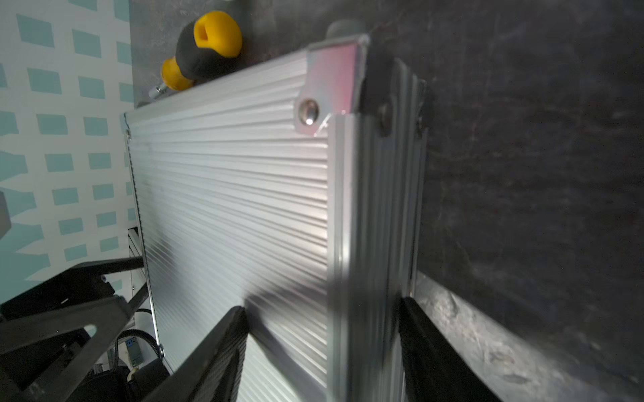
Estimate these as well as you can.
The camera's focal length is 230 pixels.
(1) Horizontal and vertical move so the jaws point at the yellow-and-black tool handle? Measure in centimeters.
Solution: 7.5 centimetres to the left and 10.5 centimetres up
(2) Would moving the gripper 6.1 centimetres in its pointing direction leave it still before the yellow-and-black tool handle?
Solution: yes
